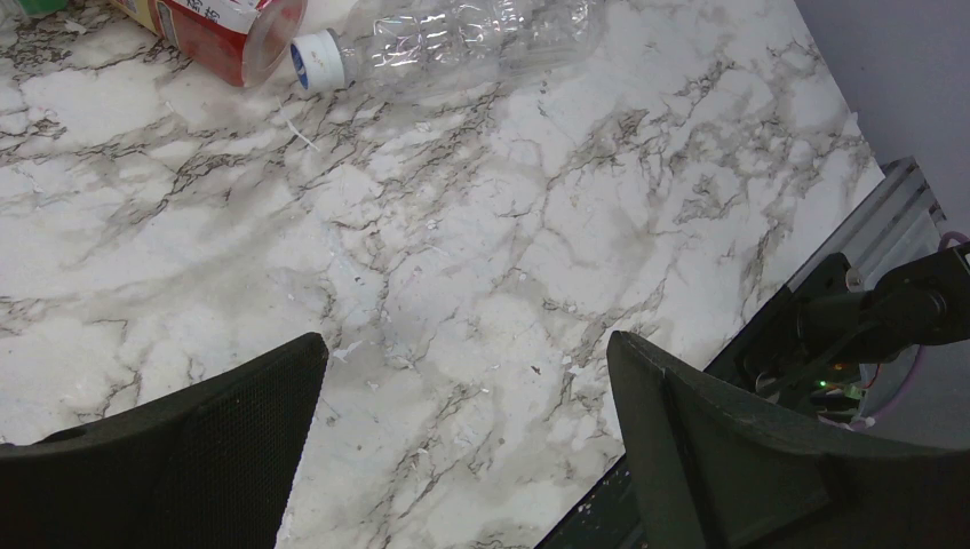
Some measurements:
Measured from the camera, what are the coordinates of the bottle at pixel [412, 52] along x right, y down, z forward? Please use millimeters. (-54, -159, 342)
